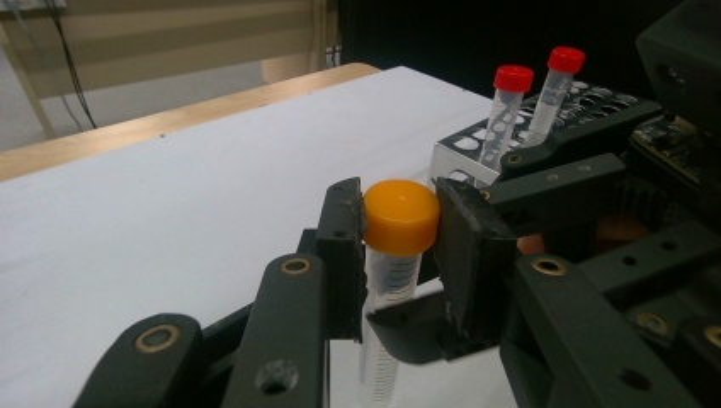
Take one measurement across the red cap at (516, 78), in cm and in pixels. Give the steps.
Physical size ≈ 2.0 cm
Edge pixels: (495, 78), (531, 78)
Size in the image = 531 − 495 = 36 px
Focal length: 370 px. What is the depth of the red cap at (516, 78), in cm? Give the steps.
Depth = focal length × physical size ÷ size in the image = 370 × 2.0 ÷ 36 = 20.6 cm
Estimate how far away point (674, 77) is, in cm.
10.8
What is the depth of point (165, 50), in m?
1.369
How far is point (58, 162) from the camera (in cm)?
37.5
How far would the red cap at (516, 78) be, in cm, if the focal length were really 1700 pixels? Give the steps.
Depth = focal length × physical size ÷ size in the image = 1700 × 2.0 ÷ 36 = 94.4 cm
